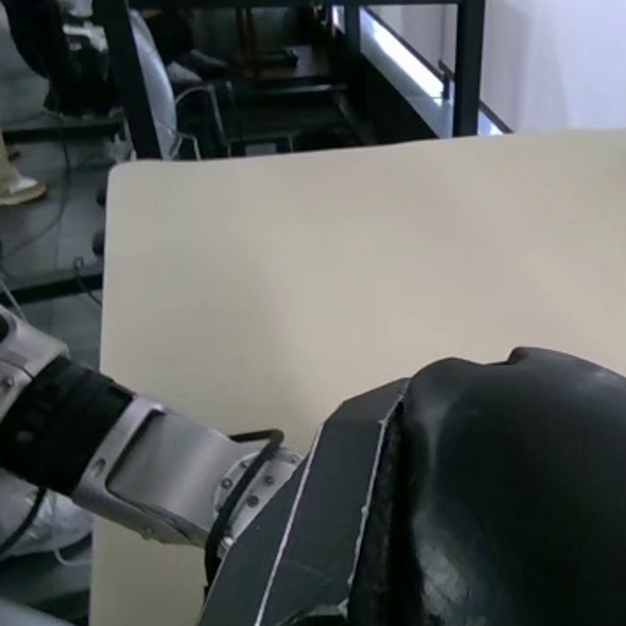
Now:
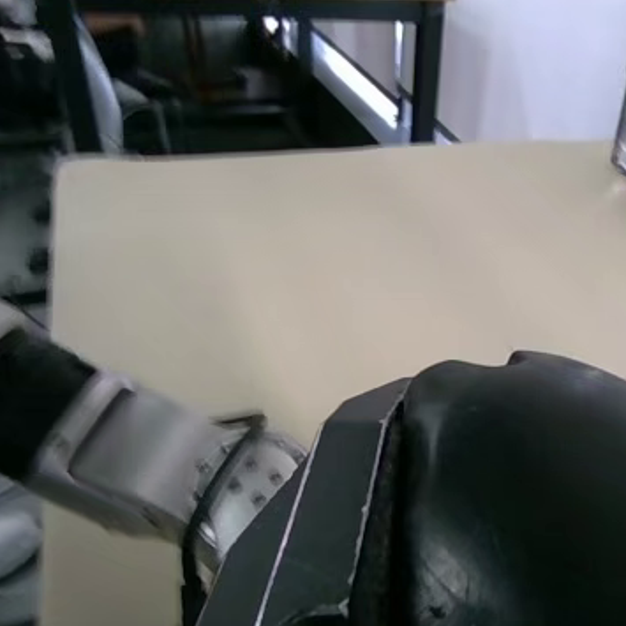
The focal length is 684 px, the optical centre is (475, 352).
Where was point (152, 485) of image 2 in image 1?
[179, 499]
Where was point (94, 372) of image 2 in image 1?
[126, 396]
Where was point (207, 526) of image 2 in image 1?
[228, 537]
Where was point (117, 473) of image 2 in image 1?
[148, 489]
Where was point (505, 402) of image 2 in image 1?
on the gripper
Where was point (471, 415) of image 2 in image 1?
on the gripper
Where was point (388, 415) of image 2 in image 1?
on the gripper
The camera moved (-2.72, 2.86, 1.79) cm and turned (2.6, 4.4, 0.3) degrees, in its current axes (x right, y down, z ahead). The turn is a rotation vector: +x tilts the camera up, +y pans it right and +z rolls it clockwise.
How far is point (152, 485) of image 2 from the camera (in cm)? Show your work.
In image 1: (179, 499)
Lens distortion: small
With the camera's turn undone = (179, 499) rotated by (-2.6, -4.4, -0.3) degrees = (111, 540)
Disparity in y = 540 - 485 = 55 px
Pixels from centre = 540 - 352 = 188 px
Depth = (focal length * move down - pixels from centre * move ahead) / disparity = (684 * 2.86 - 188 * 1.79) / 55 = (1956.24 - 336.52) / 55 = 1619.72 / 55 = 29.4 cm
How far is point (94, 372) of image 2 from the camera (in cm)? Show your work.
In image 1: (126, 396)
Lens distortion: small
With the camera's turn undone = (126, 396) rotated by (-2.6, -4.4, -0.3) degrees = (56, 432)
Disparity in y = 432 - 372 = 60 px
Pixels from centre = 432 - 352 = 80 px
Depth = (focal length * move down - pixels from centre * move ahead) / disparity = (684 * 2.86 - 80 * 1.79) / 60 = (1956.24 - 143.2) / 60 = 1813.04 / 60 = 30.2 cm
